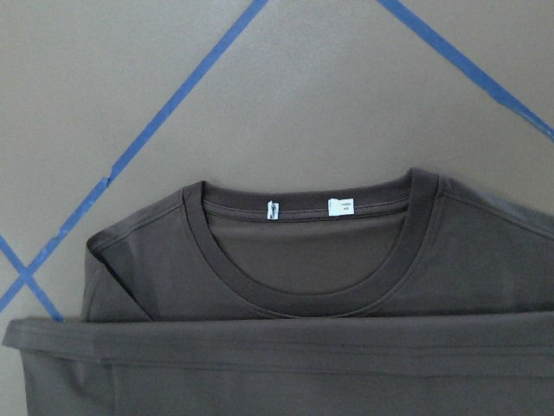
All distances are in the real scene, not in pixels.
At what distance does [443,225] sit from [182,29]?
0.271m

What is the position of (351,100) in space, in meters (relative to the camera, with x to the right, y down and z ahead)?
(0.056, -0.082, 0.310)

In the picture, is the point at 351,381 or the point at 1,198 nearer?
the point at 351,381

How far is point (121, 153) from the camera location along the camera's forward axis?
0.357 m

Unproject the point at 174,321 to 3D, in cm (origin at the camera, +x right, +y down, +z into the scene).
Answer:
(-8.7, 9.6, 33.8)

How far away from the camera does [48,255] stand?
1.229 feet

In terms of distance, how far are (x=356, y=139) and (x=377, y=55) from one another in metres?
0.066

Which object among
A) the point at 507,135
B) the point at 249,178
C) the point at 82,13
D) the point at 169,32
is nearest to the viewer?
the point at 507,135

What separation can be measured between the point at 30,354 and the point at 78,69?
0.882ft

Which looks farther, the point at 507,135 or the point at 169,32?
the point at 169,32

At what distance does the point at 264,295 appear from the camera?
12.62 inches

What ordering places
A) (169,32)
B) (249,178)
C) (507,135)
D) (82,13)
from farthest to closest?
(82,13) → (169,32) → (249,178) → (507,135)

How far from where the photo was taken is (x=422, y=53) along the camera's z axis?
11.72 inches

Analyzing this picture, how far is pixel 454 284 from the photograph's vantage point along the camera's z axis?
0.286 m

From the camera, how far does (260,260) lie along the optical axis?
32.3 centimetres

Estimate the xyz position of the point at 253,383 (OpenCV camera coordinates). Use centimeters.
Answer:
(-2.0, 14.0, 31.7)

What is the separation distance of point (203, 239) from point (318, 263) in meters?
0.098

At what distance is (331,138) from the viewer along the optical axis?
1.024 feet

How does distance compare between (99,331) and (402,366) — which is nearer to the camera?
(402,366)

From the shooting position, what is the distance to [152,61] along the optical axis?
35.5 cm

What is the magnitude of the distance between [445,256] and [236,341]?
0.564 feet

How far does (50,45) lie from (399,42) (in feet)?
1.059

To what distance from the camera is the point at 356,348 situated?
29.6 centimetres
